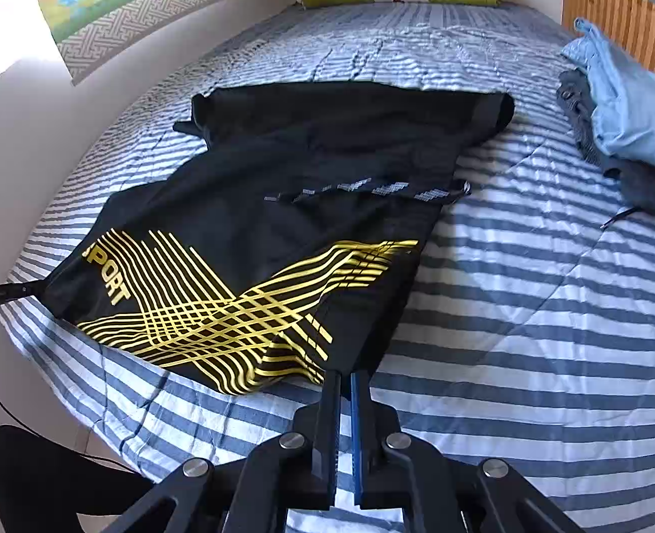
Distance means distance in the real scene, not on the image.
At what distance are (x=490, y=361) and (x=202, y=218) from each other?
255 millimetres

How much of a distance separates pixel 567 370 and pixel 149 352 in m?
0.29

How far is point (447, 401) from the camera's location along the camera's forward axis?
0.503 feet

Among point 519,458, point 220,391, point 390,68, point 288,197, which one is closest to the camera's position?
point 519,458

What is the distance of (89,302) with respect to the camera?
248 millimetres

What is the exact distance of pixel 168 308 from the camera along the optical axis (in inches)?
8.64

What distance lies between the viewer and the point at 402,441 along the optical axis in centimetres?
6.9

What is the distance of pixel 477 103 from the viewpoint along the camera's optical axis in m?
0.30

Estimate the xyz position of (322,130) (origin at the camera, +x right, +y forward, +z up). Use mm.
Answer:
(-7, 307, 144)

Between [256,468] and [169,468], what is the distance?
0.522 ft

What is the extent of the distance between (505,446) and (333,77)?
524 millimetres

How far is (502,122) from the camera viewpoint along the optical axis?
0.28 metres

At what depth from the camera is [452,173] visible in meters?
0.24

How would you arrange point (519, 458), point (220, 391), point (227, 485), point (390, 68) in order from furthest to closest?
1. point (390, 68)
2. point (220, 391)
3. point (519, 458)
4. point (227, 485)

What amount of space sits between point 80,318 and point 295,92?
1.219 ft

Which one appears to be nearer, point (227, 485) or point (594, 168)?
point (227, 485)

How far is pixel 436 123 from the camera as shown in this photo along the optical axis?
11.59 inches

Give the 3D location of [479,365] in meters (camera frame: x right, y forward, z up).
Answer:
(0.089, 0.161, -0.056)

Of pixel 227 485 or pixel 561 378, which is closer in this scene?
pixel 227 485

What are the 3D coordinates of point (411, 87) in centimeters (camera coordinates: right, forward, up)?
(11.0, 37.2, 25.2)

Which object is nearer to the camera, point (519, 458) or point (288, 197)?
point (519, 458)

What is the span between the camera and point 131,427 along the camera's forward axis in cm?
18.3

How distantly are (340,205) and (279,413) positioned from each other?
15.8 centimetres
